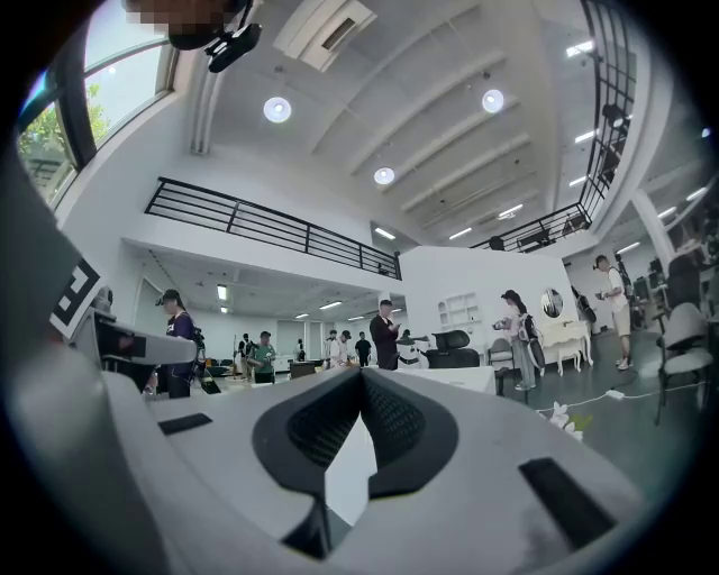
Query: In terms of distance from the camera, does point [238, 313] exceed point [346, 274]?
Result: yep
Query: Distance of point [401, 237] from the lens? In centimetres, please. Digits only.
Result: 684
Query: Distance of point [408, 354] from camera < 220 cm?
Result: nope
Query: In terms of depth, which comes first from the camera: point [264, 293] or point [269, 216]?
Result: point [269, 216]
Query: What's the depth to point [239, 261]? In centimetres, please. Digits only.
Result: 236
